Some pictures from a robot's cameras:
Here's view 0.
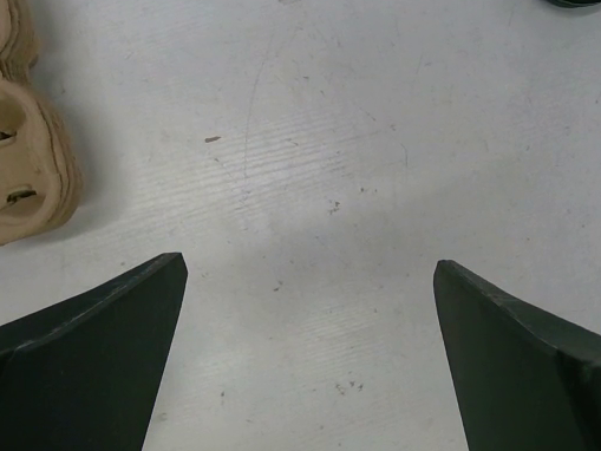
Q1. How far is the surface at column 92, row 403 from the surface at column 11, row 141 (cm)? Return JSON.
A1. {"result_cm": 31.5}

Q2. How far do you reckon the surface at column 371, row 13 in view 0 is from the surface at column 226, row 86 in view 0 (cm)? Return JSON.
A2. {"result_cm": 13.2}

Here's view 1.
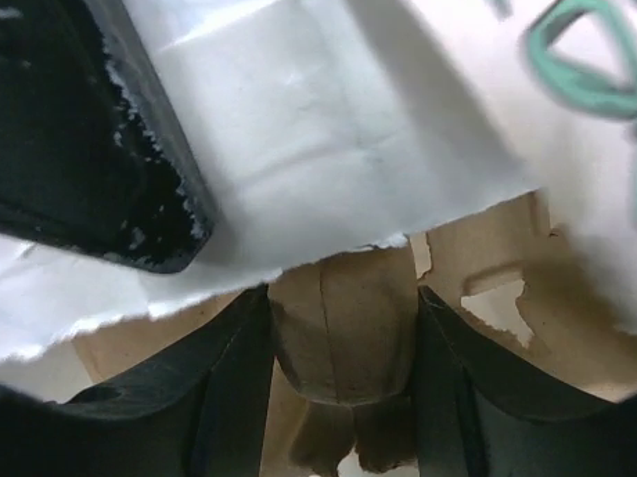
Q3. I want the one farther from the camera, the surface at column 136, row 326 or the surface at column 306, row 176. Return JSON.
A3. {"result": "surface at column 136, row 326"}

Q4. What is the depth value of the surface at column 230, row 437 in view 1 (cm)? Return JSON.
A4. {"result_cm": 8.9}

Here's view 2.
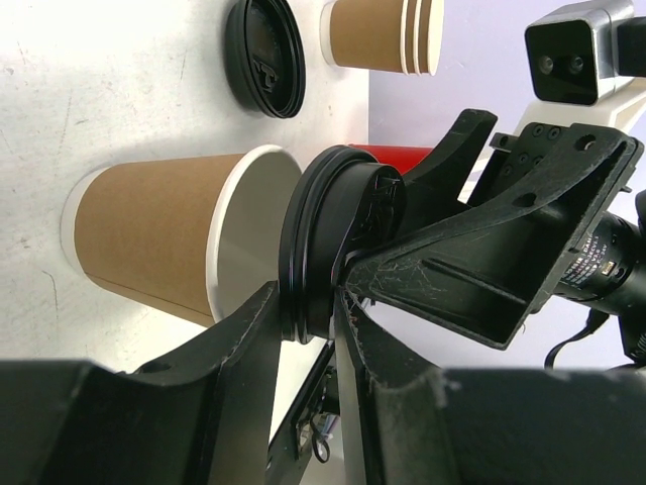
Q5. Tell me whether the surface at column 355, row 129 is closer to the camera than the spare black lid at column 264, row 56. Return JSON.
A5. {"result": false}

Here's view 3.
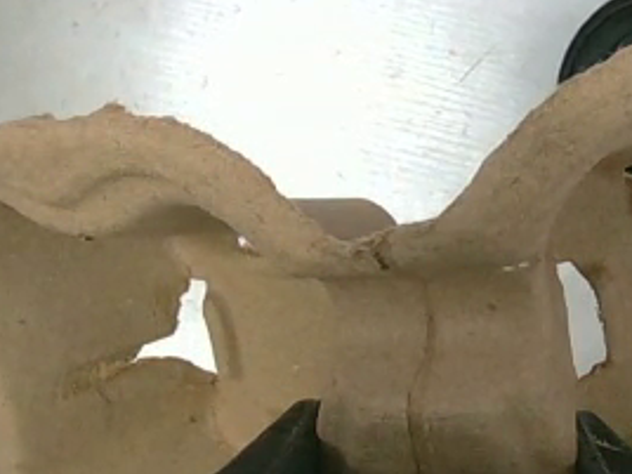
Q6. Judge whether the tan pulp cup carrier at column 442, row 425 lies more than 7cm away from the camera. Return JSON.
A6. {"result": true}

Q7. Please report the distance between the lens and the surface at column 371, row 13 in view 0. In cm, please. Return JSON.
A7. {"result_cm": 36.8}

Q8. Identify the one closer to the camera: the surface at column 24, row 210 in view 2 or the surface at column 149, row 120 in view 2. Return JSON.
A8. {"result": "surface at column 24, row 210 in view 2"}

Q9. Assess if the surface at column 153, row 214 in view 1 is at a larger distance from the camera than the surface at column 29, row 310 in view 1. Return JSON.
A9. {"result": false}

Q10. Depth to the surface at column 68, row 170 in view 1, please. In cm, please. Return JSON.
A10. {"result_cm": 6.2}

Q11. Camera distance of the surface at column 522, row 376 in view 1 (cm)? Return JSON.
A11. {"result_cm": 8.2}

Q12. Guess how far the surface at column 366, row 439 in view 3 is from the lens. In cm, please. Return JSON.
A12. {"result_cm": 12.1}

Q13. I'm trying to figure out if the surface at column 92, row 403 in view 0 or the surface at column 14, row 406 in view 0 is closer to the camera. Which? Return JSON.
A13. {"result": "surface at column 14, row 406 in view 0"}

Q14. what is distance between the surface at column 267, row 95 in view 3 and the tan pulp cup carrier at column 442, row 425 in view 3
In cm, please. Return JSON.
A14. {"result_cm": 31.1}

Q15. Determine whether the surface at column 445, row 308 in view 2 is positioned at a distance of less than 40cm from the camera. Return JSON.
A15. {"result": true}

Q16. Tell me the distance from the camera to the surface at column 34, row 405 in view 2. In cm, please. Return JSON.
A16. {"result_cm": 3.1}

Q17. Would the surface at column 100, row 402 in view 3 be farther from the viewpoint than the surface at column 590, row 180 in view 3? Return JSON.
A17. {"result": true}

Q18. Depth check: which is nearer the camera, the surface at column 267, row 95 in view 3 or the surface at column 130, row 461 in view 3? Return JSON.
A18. {"result": "surface at column 130, row 461 in view 3"}

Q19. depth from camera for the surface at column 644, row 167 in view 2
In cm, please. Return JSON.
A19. {"result_cm": 58.6}

